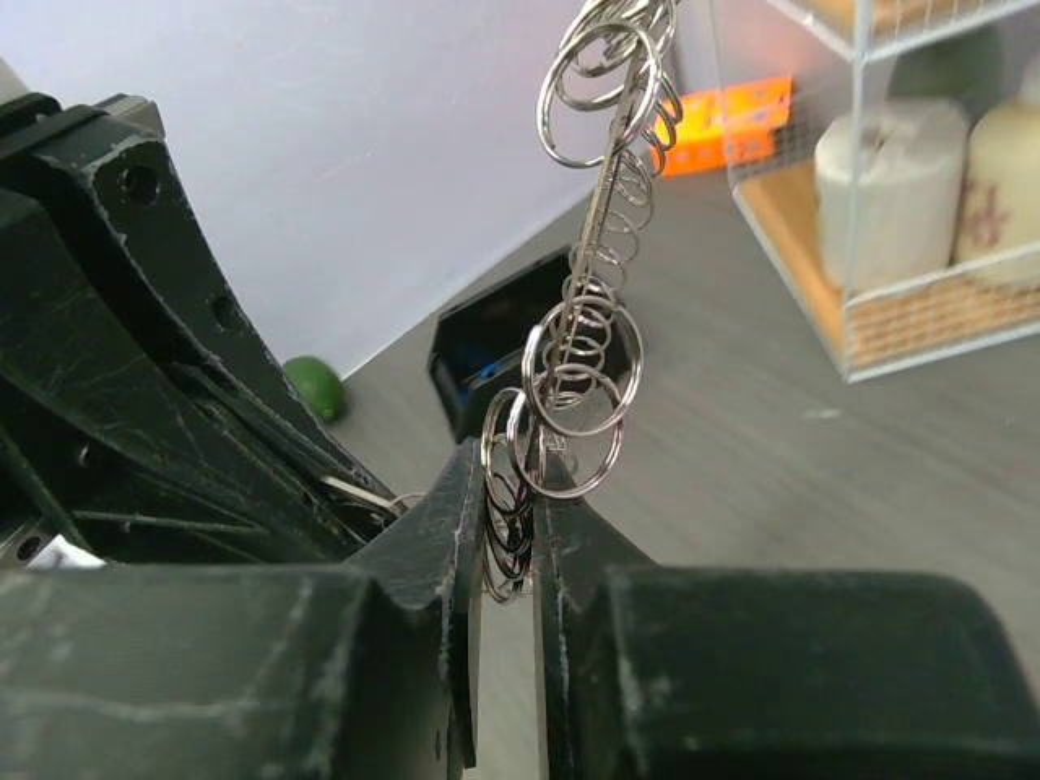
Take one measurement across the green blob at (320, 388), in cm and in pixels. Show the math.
True span ≈ 7.5 cm
Opposite edges: (299, 356), (338, 415)
Span in the image = √((338 - 299)² + (415 - 356)²) = 71 px
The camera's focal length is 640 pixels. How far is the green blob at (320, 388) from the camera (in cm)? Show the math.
Depth = focal length · true span / span in the image = 640 · 7.5 / 71 = 67.6 cm
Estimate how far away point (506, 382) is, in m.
0.52
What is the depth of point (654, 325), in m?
0.60
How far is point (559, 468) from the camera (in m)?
0.13
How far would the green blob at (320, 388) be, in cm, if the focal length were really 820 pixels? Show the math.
Depth = focal length · true span / span in the image = 820 · 7.5 / 71 = 86.6 cm
